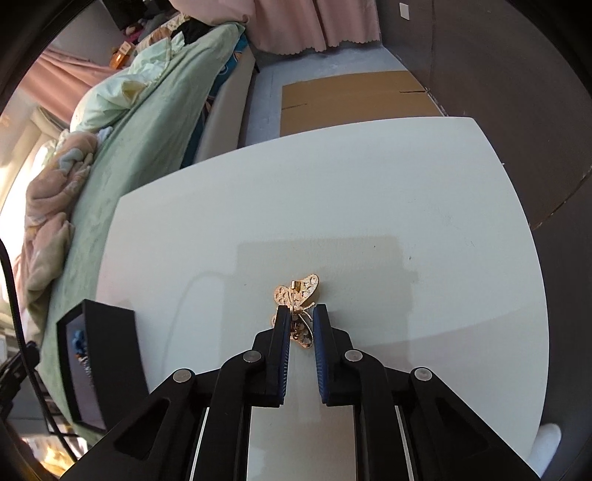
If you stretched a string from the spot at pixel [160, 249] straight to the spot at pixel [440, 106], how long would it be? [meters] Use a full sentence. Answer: The spot at pixel [440, 106] lies at a distance from the spot at pixel [160, 249] of about 1.054 m.
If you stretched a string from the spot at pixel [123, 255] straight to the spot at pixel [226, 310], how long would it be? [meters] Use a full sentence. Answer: The spot at pixel [226, 310] lies at a distance from the spot at pixel [123, 255] of about 0.167 m.
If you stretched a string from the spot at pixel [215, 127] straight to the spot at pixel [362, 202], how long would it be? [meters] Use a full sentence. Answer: The spot at pixel [362, 202] lies at a distance from the spot at pixel [215, 127] of about 0.617 m.
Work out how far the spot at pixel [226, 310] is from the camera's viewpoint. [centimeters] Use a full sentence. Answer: The estimated depth of the spot at pixel [226, 310] from the camera is 15.1 cm.
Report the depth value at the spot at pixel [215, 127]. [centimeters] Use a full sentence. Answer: The z-distance from the camera to the spot at pixel [215, 127] is 57.0 cm.
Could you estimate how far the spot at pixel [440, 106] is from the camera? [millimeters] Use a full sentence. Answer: Along the camera's viewing axis, the spot at pixel [440, 106] is 661 mm out.
